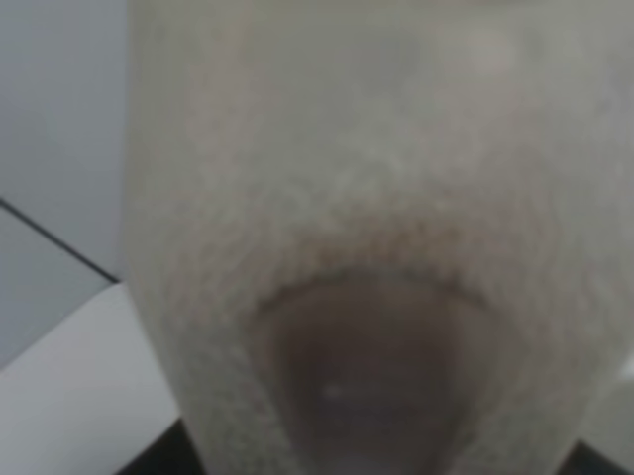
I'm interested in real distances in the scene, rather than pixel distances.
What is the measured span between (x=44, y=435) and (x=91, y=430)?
1.05 inches

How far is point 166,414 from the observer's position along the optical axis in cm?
28.4

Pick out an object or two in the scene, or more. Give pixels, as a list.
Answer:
- bottle (367,248)

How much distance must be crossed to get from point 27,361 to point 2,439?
0.136ft

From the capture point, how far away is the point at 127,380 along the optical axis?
30.0cm

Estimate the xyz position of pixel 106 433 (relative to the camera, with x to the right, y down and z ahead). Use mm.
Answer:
(-102, 92, 287)

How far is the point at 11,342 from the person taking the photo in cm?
33.4

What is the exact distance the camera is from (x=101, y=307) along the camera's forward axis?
330 millimetres

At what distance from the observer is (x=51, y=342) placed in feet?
1.072

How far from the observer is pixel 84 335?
0.323m

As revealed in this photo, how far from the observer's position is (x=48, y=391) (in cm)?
31.0

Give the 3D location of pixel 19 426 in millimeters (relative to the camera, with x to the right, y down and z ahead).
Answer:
(-152, 93, 304)

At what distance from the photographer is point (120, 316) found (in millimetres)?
323

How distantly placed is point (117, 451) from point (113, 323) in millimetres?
70
